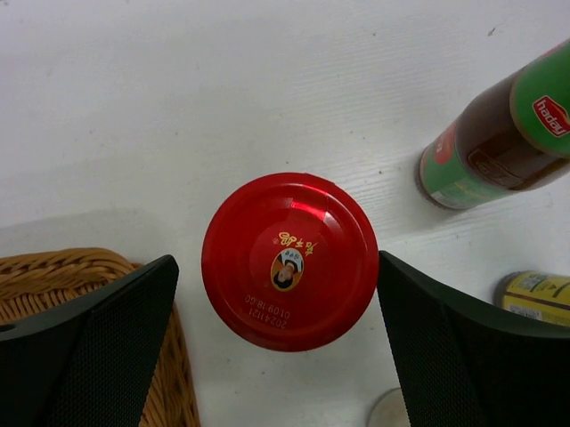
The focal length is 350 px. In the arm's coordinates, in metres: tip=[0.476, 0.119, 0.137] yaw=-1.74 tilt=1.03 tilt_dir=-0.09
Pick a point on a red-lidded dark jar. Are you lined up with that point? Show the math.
Red-lidded dark jar: at (289, 261)
Going straight down, the gripper lands at: (274, 261)
Gap right in the image ≈ 0.008 m
Gap up in the image ≈ 0.000 m
Image right, in the arm's axes = (cos(yaw), sin(yaw)) = (cos(-1.74), sin(-1.74)) = (-0.168, -0.986)
Image up, in the arm's axes = (-sin(yaw), cos(yaw)) = (0.986, -0.168)
Move = gap right × image right + gap up × image up = 0.008 × (-0.168, -0.986) + 0.000 × (0.986, -0.168) = (-0.001, -0.008) m
Goal = tip + move = (0.476, 0.119) + (-0.001, -0.008) = (0.475, 0.111) m
Distance to move = √((-0.001)² + (-0.008)²) = 0.008 m
Lined up (within 0.02 m)? 0.008 < 0.02, so yes
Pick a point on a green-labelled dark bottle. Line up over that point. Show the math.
Green-labelled dark bottle: at (494, 142)
Going straight down, the gripper lands at: (274, 261)
Gap right in the image ≈ 0.093 m
Gap up in the image ≈ 0.048 m
Image right, in the arm's axes = (cos(yaw), sin(yaw)) = (cos(-1.74), sin(-1.74)) = (-0.168, -0.986)
Image up, in the arm's axes = (-sin(yaw), cos(yaw)) = (0.986, -0.168)
Move = gap right × image right + gap up × image up = 0.093 × (-0.168, -0.986) + 0.048 × (0.986, -0.168) = (0.032, -0.100) m
Goal = tip + move = (0.476, 0.119) + (0.032, -0.100) = (0.508, 0.019) m
Distance to move = √(0.032² + (-0.100)²) = 0.105 m
Lined up before the move (within 0.02 m)? 0.105 ≥ 0.02, so no
